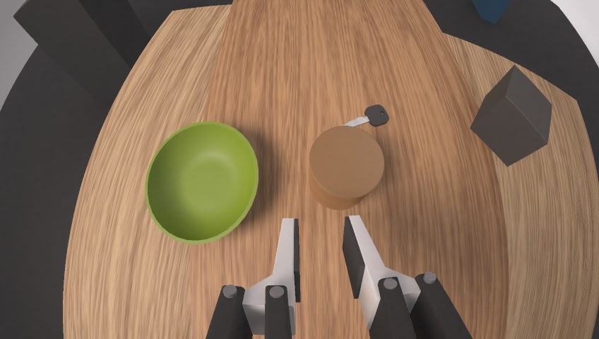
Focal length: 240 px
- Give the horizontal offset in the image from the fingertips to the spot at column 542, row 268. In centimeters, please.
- 28.0 centimeters right
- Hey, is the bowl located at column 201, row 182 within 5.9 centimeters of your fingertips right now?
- No
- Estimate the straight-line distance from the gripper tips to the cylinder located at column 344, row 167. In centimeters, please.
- About 5.7 centimeters
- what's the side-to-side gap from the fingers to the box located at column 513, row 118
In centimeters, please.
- 19.7 centimeters right
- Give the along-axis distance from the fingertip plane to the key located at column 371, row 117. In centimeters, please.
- About 13.0 centimeters
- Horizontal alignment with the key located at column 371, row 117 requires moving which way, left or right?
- Right
